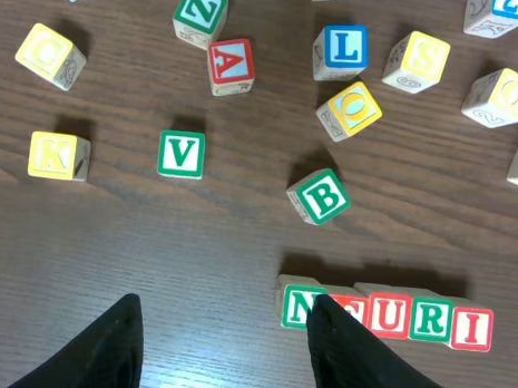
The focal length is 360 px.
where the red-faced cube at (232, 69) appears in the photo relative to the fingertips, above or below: Above
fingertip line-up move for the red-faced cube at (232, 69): Right by 7 millimetres and up by 36 millimetres
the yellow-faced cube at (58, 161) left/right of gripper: Left
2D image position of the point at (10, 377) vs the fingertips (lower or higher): Lower
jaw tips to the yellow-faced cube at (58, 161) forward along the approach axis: 154 millimetres
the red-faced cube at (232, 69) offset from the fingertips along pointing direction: 187 millimetres
